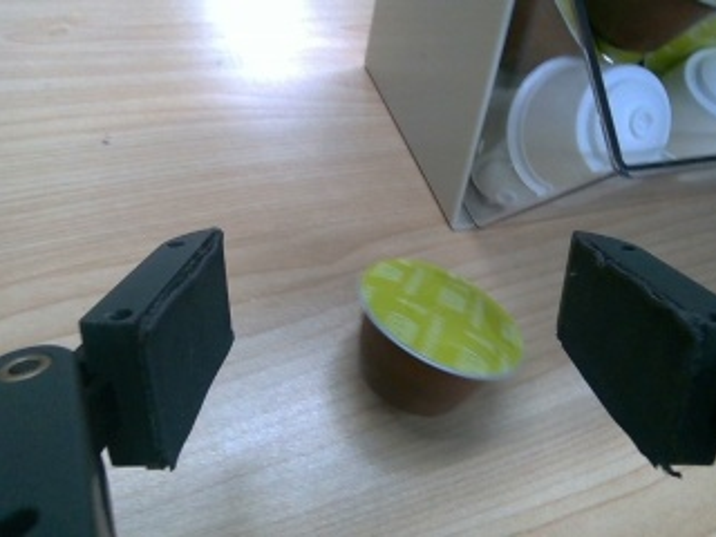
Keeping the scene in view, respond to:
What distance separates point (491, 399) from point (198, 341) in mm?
116

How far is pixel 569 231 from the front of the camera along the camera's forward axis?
225 millimetres

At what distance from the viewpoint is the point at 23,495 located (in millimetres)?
49

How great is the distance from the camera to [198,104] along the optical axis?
236 millimetres

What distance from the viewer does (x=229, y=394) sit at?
0.16 m

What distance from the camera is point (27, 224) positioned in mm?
183

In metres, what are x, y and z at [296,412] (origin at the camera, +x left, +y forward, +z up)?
(0.020, 0.158, -0.047)

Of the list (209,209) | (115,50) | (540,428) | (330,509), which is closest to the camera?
(330,509)

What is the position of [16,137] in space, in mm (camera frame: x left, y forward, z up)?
(145, 206, 56)

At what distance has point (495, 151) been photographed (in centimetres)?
18.4

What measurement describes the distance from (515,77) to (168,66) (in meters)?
0.18

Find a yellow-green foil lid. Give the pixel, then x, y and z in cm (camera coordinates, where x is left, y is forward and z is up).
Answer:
(439, 336), at (-2.3, 13.5, -1.9)

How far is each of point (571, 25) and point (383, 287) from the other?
0.09 meters

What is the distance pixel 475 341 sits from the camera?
137mm

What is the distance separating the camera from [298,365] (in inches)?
6.60

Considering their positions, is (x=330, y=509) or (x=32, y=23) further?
(x=32, y=23)

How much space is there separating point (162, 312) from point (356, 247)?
0.13 m

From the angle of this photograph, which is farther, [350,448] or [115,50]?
[115,50]
